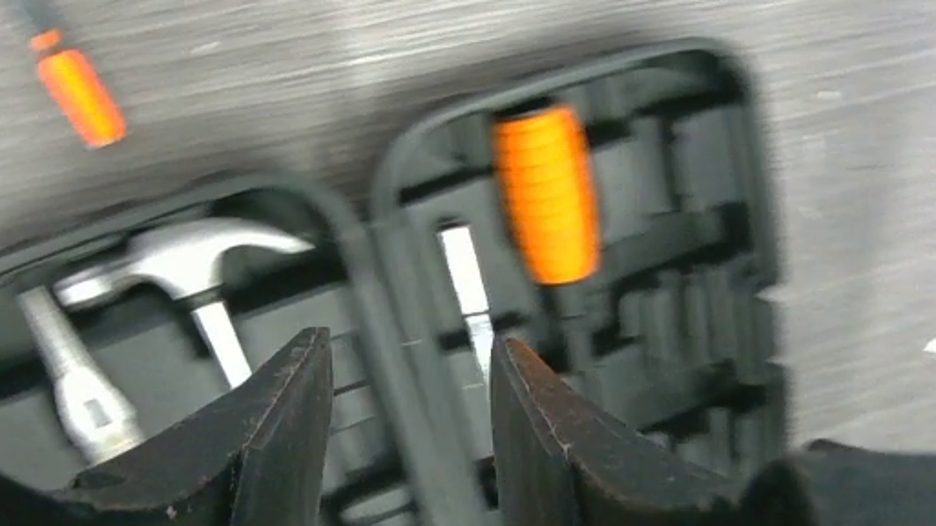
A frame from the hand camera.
(1) Does a tool sliding straight from the screwdriver at x=66, y=73 to the ribbed orange tool handle at x=540, y=147 move toward the image's left edge?
Solution: no
(2) If this photo were flipped horizontally, left to right, would the ribbed orange tool handle at x=540, y=147 be on the left or right side of the screwdriver at x=66, y=73?
Solution: left
